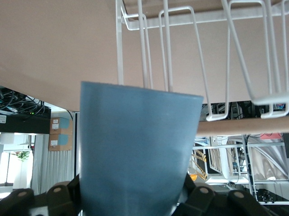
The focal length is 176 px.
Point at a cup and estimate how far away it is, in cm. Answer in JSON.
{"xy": [135, 148], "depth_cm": 9.1}
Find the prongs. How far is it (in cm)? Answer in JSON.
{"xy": [168, 49], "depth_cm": 32.2}
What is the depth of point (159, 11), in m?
0.241
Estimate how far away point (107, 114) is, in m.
0.087
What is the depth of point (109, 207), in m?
0.099
